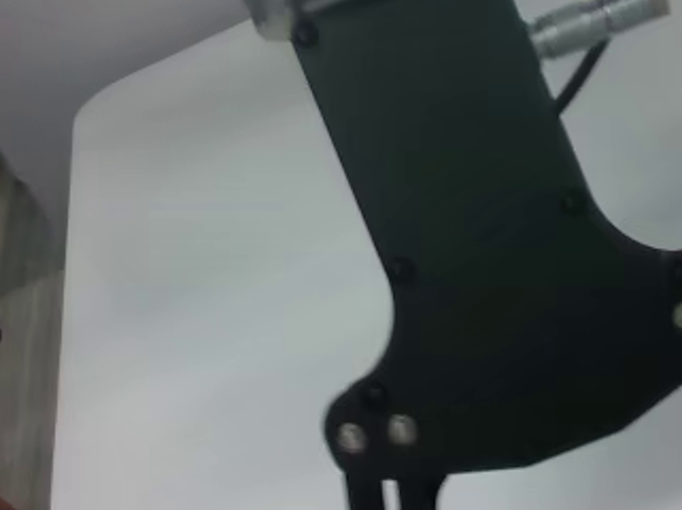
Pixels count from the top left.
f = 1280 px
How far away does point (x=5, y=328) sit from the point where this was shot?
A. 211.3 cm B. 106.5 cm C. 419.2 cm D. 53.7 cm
A
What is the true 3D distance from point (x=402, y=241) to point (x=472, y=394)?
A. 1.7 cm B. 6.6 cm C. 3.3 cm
C
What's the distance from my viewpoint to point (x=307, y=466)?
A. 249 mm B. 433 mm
B
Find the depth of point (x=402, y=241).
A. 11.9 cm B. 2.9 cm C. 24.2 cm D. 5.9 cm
C
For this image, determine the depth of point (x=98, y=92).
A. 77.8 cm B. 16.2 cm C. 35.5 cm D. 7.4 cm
A
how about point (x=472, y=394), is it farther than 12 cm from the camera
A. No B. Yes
B
